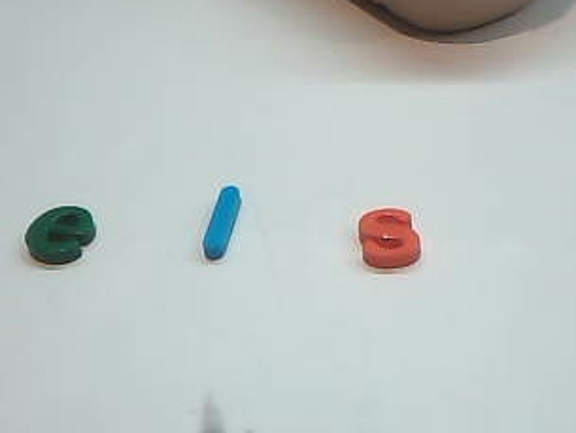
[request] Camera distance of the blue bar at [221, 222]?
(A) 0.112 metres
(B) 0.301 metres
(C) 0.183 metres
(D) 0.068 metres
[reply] B
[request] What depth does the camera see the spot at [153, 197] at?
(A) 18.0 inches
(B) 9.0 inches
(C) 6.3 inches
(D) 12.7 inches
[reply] D
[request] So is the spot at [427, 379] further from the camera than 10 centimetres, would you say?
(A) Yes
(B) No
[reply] A
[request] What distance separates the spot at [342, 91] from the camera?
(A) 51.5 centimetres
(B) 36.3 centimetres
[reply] B
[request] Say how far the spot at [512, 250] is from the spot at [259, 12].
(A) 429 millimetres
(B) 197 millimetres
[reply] B
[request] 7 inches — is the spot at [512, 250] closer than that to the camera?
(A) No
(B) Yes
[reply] A
